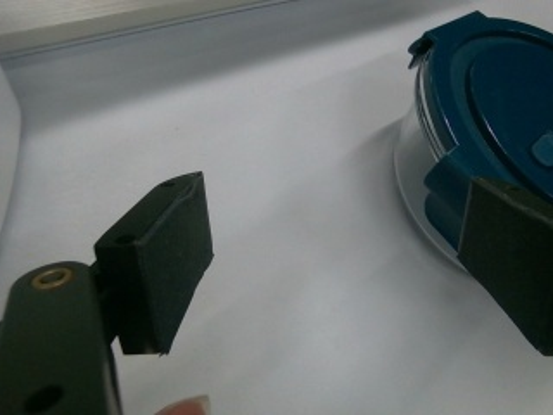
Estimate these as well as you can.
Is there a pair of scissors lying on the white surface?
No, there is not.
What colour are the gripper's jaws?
Black.
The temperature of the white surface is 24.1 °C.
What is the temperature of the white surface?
24.1 °C.
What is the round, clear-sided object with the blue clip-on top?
It is a lidded food storage container.
How far off is the point at (377, 73) from the spot @ (550, 130) in mm? Return JSON.
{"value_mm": 130}
Is the spot @ (550, 130) nearer the camera than the point at (377, 73) is? Return JSON.
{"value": true}
